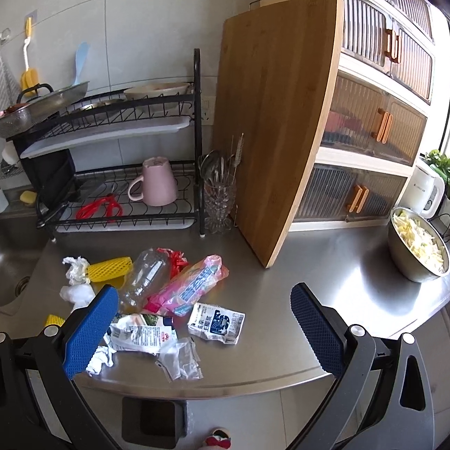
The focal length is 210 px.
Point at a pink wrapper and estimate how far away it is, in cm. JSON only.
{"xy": [191, 287], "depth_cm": 34.4}
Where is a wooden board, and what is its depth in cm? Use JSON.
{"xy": [272, 132], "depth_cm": 31.8}
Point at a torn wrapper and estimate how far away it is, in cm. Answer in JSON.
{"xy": [141, 338], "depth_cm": 27.5}
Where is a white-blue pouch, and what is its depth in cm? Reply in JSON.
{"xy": [216, 323], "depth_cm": 31.4}
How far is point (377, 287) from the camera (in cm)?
36.1
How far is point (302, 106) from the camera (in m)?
0.24
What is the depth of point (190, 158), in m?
0.62
